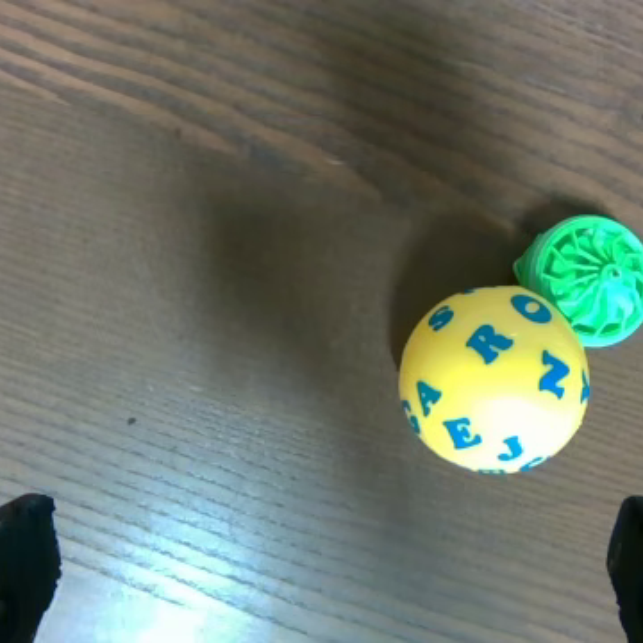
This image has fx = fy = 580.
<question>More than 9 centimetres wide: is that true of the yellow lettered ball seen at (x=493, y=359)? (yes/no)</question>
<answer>no</answer>
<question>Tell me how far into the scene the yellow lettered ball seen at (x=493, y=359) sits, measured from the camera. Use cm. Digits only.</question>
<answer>18.1</answer>
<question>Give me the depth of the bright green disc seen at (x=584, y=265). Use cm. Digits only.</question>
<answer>21.9</answer>
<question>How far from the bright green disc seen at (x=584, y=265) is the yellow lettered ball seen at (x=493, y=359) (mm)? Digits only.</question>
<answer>68</answer>
